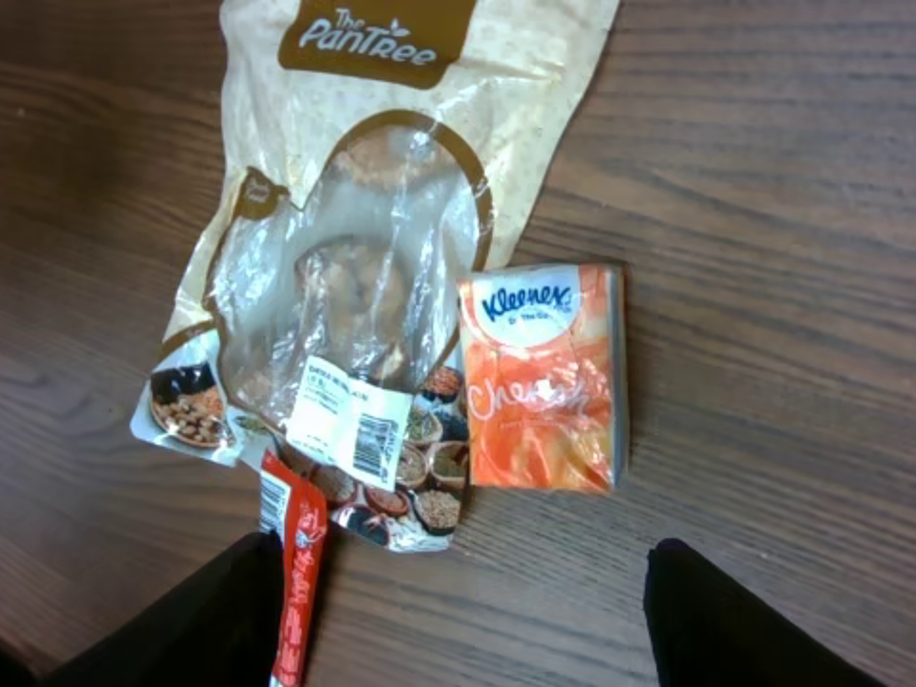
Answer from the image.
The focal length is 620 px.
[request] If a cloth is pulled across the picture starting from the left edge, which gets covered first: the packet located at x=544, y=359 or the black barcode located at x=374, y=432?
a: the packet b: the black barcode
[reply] b
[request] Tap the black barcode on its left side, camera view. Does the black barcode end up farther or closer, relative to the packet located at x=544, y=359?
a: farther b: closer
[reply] b
